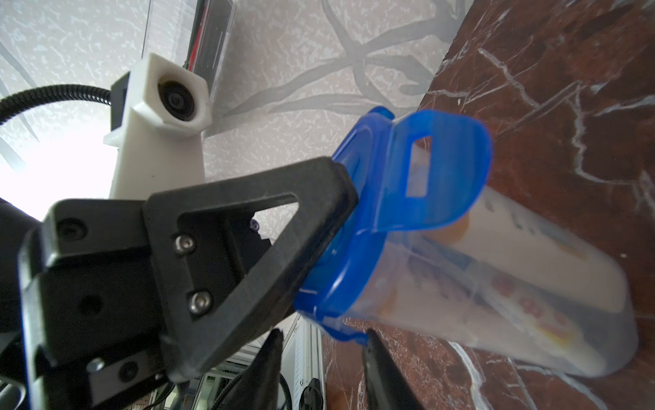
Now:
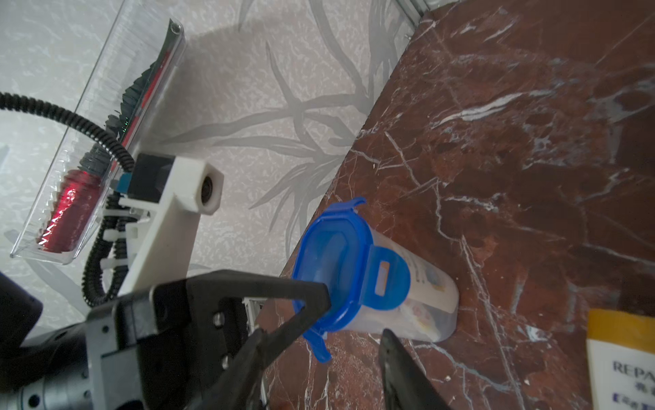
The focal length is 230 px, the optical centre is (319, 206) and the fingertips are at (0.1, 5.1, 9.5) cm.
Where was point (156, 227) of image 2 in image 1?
[122, 150]
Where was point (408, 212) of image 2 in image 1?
[513, 153]
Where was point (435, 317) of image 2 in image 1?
[581, 323]
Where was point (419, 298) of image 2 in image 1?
[523, 271]
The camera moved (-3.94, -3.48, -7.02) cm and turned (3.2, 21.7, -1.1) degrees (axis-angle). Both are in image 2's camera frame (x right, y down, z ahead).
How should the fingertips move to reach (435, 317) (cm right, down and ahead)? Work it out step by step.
Match in image 1: (581, 323)
Lens distortion: small
Corrected for the turn = (581, 323) rotated by (-3.2, -21.7, 1.1) degrees = (438, 309)
Shift in y = 309 - 317 = -8 px, too small to triangulate
Depth ≈ 20.0 cm
Right of the camera ≈ 10.1 cm
Down from the camera ≈ 9.0 cm
Offset = (right, down, depth) - fingertips = (10.1, 9.0, 20.0) - (0.1, 5.1, 9.5) = (10.0, 3.9, 10.5) cm
Between the fingers? no
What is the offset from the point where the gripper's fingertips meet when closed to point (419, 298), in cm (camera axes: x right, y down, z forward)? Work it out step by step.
Match in image 1: (523, 271)
Lens distortion: small, but non-square pixels can throw off triangulation
Depth ≈ 18.6 cm
Right of the camera ≈ 8.1 cm
Down from the camera ≈ 7.0 cm
Offset = (right, down, depth) - fingertips = (8.1, 7.0, 18.6) - (0.1, 5.1, 9.5) = (8.0, 1.9, 9.1) cm
Between the fingers? no
